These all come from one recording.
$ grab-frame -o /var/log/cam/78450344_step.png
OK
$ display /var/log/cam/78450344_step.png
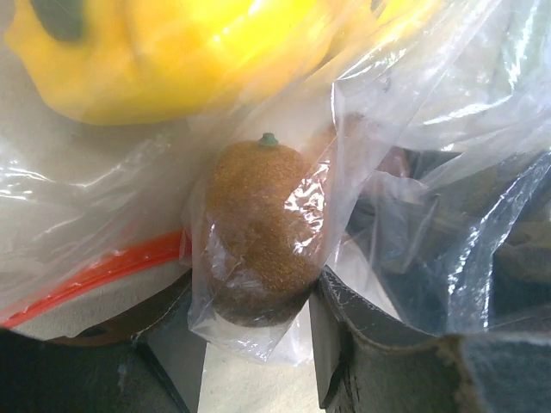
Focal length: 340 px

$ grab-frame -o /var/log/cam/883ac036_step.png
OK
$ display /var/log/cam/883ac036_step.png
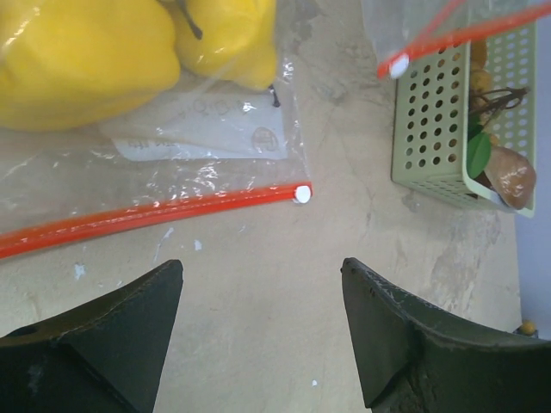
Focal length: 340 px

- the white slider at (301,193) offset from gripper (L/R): right 1.1 in
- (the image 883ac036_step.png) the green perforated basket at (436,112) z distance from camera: 13.2 in
